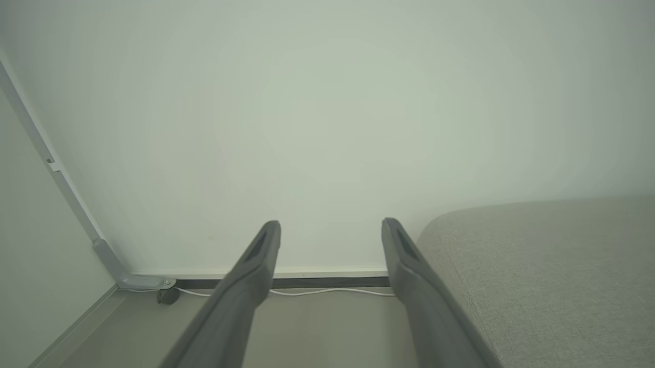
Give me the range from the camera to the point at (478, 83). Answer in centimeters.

Depth: 49.6 cm.

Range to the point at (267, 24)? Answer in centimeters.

49.1 cm or so.

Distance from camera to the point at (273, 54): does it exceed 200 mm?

Yes

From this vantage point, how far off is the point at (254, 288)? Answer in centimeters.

8.2 cm from the camera.

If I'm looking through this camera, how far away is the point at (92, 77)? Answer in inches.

It's about 22.6 in away.

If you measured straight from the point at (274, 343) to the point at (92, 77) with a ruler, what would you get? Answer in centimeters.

Roughly 78.4 cm in a straight line.

